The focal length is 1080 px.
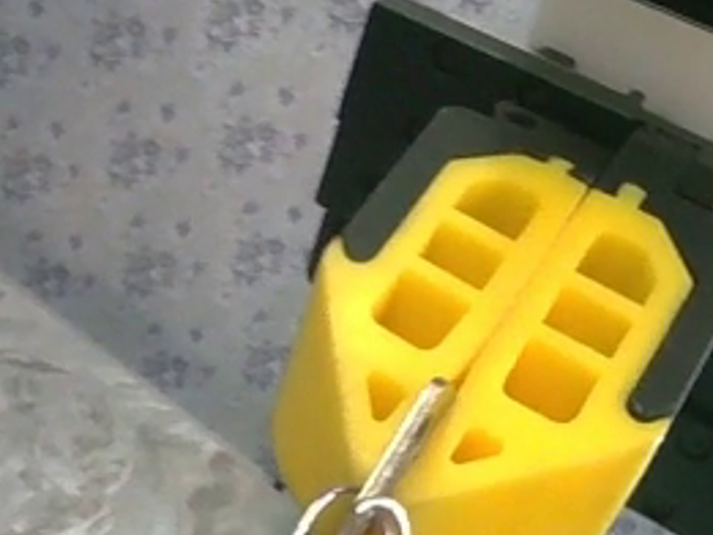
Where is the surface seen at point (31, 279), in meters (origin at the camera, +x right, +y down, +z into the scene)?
(-0.255, 0.010, 0.834)

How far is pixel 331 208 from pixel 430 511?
0.309ft

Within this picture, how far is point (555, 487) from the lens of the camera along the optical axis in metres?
0.132

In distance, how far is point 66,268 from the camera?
825mm

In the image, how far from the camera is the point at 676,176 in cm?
16.3

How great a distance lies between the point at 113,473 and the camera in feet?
2.210

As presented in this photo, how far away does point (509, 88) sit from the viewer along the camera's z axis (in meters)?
0.182

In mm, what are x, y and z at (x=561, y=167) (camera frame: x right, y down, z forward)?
(30, -15, 161)

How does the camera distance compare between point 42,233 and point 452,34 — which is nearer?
point 452,34

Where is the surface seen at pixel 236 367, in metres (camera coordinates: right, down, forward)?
(-0.094, 0.078, 0.836)

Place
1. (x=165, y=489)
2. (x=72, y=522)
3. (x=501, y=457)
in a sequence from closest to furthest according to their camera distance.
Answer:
(x=501, y=457)
(x=72, y=522)
(x=165, y=489)

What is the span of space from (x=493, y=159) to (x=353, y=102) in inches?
1.72

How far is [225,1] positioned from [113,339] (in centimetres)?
28.1

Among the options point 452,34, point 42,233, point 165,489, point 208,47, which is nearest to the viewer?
point 452,34

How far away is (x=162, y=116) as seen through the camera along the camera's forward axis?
77.0 centimetres

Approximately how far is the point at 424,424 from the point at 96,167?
69.8 cm

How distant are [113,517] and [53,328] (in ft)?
0.518

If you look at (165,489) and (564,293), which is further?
(165,489)

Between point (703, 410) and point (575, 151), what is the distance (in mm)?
56

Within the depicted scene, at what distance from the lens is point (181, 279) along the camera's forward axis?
815 mm

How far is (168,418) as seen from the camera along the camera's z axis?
750 mm

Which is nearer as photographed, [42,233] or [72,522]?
[72,522]

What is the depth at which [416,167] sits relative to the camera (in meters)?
0.158
